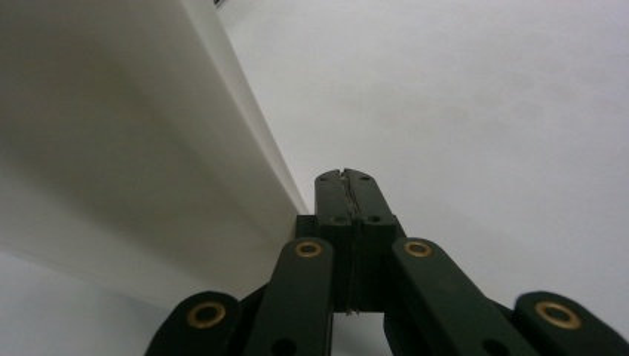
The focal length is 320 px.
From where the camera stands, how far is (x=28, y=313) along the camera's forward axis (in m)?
0.128

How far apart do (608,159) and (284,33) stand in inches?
6.68

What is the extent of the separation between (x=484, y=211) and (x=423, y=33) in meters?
0.107

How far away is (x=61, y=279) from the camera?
0.133 metres

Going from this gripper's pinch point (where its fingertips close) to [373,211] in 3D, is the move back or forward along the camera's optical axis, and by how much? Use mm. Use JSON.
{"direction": "back", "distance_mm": 31}

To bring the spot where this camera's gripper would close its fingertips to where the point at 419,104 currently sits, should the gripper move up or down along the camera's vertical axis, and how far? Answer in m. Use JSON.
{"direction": "up", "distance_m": 0.041}

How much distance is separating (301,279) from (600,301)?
0.101 meters

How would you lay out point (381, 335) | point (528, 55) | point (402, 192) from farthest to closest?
point (528, 55)
point (402, 192)
point (381, 335)

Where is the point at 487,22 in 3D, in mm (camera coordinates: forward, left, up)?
(172, -93, 83)

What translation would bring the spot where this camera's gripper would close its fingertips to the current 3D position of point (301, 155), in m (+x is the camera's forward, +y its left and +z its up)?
(0.034, 0.014, 0.017)

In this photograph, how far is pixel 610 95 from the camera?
0.136 metres

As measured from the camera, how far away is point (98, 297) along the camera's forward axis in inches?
4.99

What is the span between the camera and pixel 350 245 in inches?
3.06

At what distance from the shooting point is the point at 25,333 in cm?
12.4

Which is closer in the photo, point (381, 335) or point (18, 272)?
point (381, 335)

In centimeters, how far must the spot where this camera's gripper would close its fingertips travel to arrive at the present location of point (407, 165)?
4.0

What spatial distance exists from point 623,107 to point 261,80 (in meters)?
0.164

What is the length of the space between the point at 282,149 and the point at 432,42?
99 millimetres

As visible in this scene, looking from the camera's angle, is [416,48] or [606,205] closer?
[606,205]

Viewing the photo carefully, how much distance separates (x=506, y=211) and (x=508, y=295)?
31 mm

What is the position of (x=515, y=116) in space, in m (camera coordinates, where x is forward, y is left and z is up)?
(0.139, -0.087, 0.026)

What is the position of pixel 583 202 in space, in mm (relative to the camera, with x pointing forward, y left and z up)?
(116, -98, -9)

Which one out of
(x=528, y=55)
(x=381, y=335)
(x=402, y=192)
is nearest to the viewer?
(x=381, y=335)

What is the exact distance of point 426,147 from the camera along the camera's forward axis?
138 millimetres

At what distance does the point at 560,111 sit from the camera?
5.37 inches

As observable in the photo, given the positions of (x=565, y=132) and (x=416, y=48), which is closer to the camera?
(x=565, y=132)

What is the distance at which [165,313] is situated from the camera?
0.119 m
